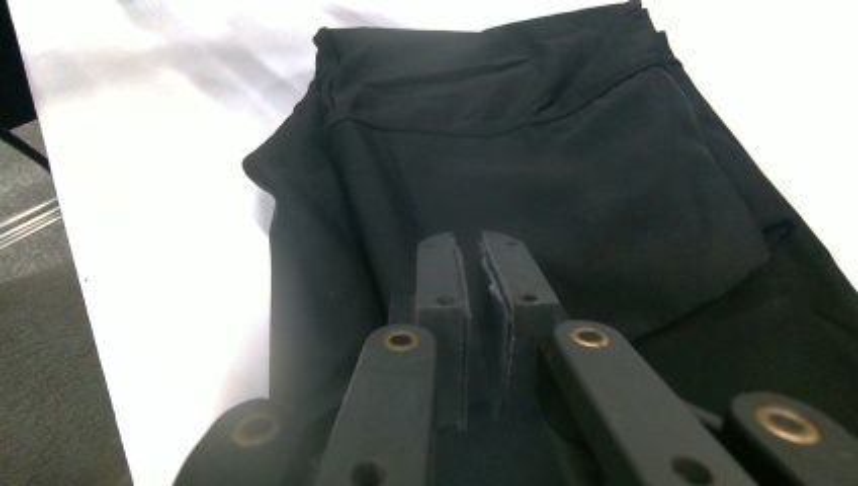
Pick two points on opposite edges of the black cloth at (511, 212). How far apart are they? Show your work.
True span ≈ 20.2 cm
Edges: (277, 209), (797, 217)
Apparent span = √((797 - 277)² + (217 - 209)²) = 520 px
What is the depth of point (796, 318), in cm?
13.7
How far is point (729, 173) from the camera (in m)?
0.184
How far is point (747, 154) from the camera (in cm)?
18.6
